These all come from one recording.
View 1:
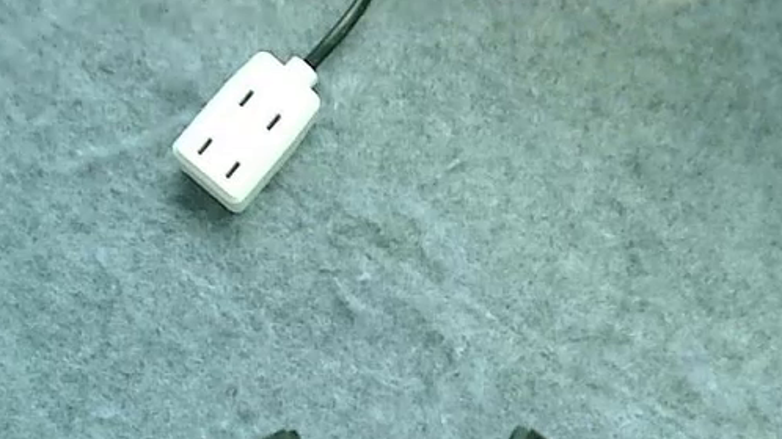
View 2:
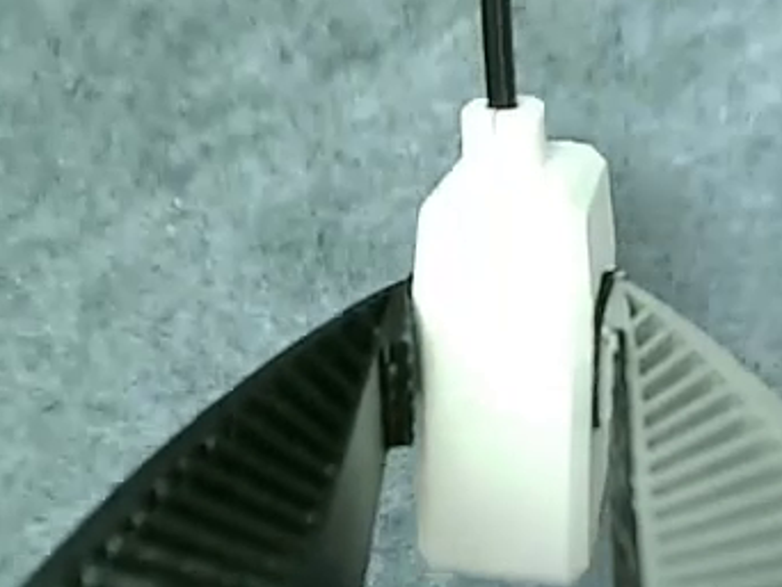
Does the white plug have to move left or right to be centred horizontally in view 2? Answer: Left.
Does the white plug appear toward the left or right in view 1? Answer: Left.
